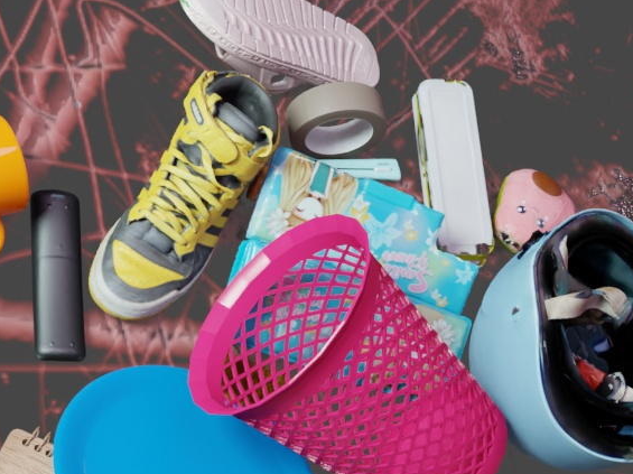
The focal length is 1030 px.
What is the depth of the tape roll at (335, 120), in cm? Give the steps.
Edges: (284, 121), (387, 121)
Physical size across the line of sight ≈ 9.8 cm
Size in pixels = 387 - 284 = 103 px
Depth = focal length · physical size / size in pixels = 1030 · 9.8 / 103 = 98.0 cm
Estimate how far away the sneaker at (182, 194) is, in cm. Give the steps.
Edges: (254, 81), (118, 318)
Physical size across the line of sight ≈ 23.2 cm
Size in pixels = √((254 - 118)² + (318 - 81)²) = 273 px
Depth = focal length · physical size / size in pixels = 1030 · 23.2 / 273 = 87.5 cm
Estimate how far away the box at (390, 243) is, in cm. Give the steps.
Edges: (254, 204), (477, 276)
Physical size across the line of sight ≈ 21.2 cm
Size in pixels = √((477 - 254)² + (276 - 204)²) = 234 px
Depth = focal length · physical size / size in pixels = 1030 · 21.2 / 234 = 93.3 cm
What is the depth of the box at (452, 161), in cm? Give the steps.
Edges: (438, 79), (464, 259)
Physical size across the line of sight ≈ 19.0 cm
Size in pixels = √((464 - 438)² + (259 - 79)²) = 182 px
Depth = focal length · physical size / size in pixels = 1030 · 19.0 / 182 = 107.5 cm
